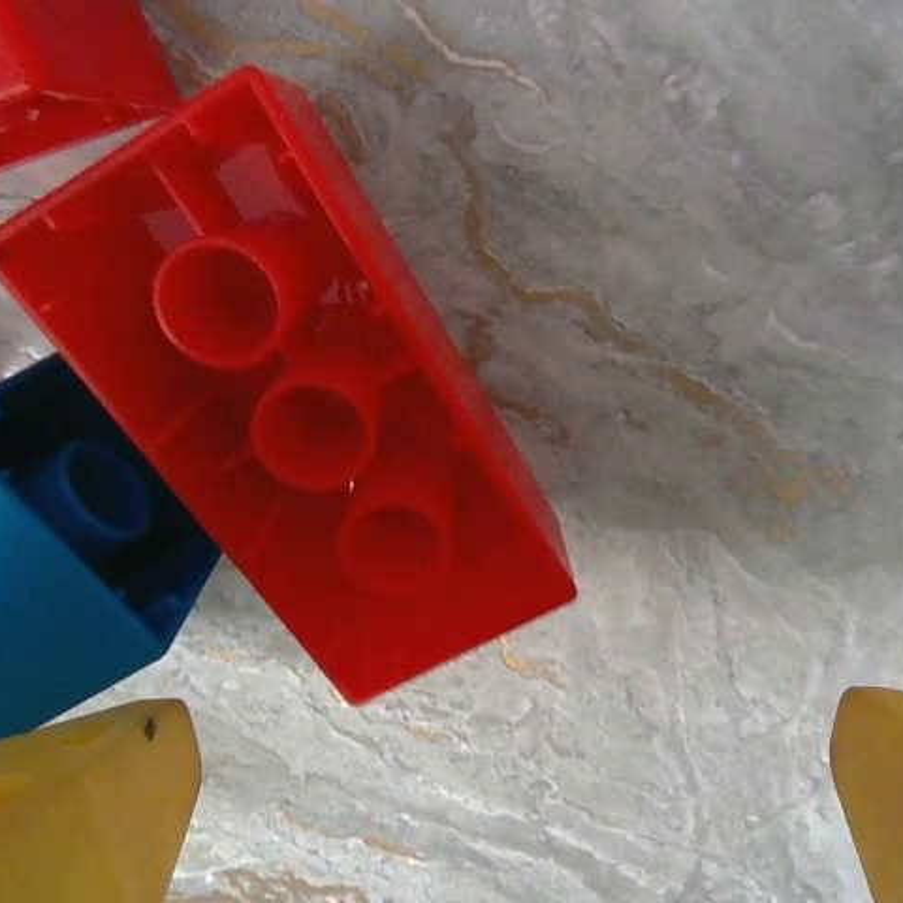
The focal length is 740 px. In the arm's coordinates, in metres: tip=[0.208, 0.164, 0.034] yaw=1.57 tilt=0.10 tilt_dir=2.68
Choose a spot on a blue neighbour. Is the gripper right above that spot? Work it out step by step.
Blue neighbour: pixel (10, 563)
Spot straight below the gripper: (508, 626)
Offset right in the picture ~ -0.049 m
Offset up in the picture ~ 0.032 m
Picture right, in the arm's axes = (cos(yaw), sin(yaw)) = (cos(1.57), sin(1.57)) = (0.001, 1.000)
Picture up, in the arm's axes = (-sin(yaw), cos(yaw)) = (-1.000, 0.001)
Move = offset right * picture right + offset up * picture up = -0.049 * (0.001, 1.000) + 0.032 * (-1.000, 0.001) = (-0.032, -0.049) m
Target = tip + move = (0.208, 0.164) + (-0.032, -0.049) = (0.176, 0.115) m
Length of the move = sqrt((-0.032)**2 + (-0.049)**2) = 0.059 m
Lined up (within 0.02 m)? 0.059 >= 0.02, so no
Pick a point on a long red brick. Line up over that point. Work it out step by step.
Long red brick: pixel (281, 377)
Spot straight below the gripper: (508, 626)
Offset right in the picture ~ -0.024 m
Offset up in the picture ~ 0.047 m
Picture right, in the arm's axes = (cos(yaw), sin(yaw)) = (cos(1.57), sin(1.57)) = (0.001, 1.000)
Picture up, in the arm's axes = (-sin(yaw), cos(yaw)) = (-1.000, 0.001)
Move = offset right * picture right + offset up * picture up = -0.024 * (0.001, 1.000) + 0.047 * (-1.000, 0.001) = (-0.047, -0.024) m
Target = tip + move = (0.208, 0.164) + (-0.047, -0.024) = (0.161, 0.140) m
Length of the move = sqrt((-0.047)**2 + (-0.024)**2) = 0.053 m
Lined up before the move (within 0.02 m)? 0.053 >= 0.02, so no
